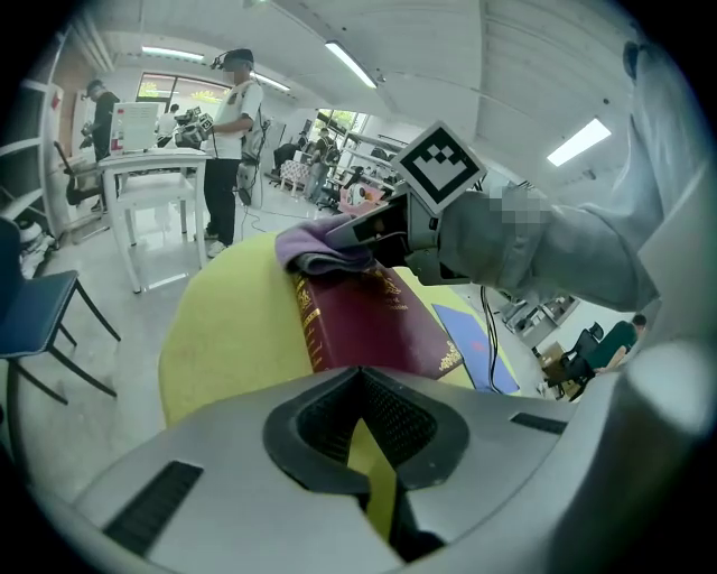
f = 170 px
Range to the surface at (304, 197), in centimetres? The surface at (304, 197) sits about 380.6 cm away.
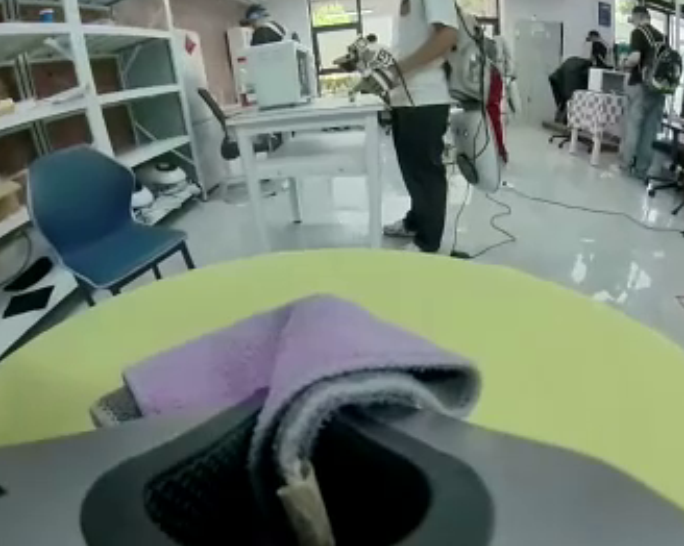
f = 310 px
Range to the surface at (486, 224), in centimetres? The surface at (486, 224) sits about 198.4 cm away.
